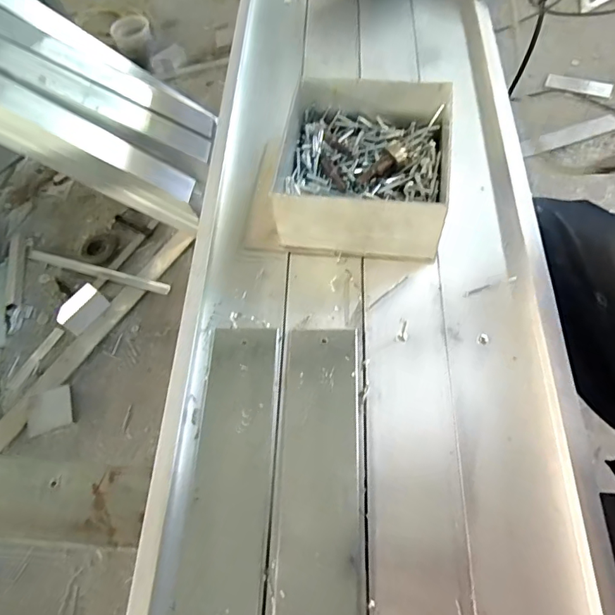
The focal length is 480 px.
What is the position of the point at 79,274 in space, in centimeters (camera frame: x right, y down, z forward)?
(-55.4, -7.9, 116.4)

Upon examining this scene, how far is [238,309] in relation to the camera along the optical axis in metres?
0.448

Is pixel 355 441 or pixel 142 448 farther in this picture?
pixel 142 448

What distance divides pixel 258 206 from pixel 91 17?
5.513ft

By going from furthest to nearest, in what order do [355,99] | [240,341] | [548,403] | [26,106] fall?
[26,106] → [355,99] → [240,341] → [548,403]

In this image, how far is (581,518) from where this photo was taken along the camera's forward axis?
13.54 inches

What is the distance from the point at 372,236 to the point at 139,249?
34.62 inches

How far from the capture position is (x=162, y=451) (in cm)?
37.7

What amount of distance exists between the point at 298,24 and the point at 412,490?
0.604 meters

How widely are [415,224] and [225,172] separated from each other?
0.219 m

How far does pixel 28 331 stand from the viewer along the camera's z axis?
1.101 meters

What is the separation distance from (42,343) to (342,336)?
0.917 metres

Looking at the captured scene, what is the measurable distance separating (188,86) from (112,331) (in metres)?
0.836

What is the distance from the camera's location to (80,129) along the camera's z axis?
0.960 metres

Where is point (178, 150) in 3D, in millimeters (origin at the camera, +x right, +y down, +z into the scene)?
(-291, -352, 1075)

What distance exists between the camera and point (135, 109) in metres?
1.055

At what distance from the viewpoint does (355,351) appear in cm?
41.6

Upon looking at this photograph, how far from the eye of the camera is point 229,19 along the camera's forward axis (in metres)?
1.468

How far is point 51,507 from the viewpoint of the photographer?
1.526 feet

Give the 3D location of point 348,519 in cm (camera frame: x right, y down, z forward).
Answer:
(3.1, 15.8, 35.7)

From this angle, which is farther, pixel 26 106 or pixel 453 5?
pixel 26 106

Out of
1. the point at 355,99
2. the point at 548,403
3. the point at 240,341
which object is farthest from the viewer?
the point at 355,99

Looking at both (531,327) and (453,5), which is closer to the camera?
(531,327)
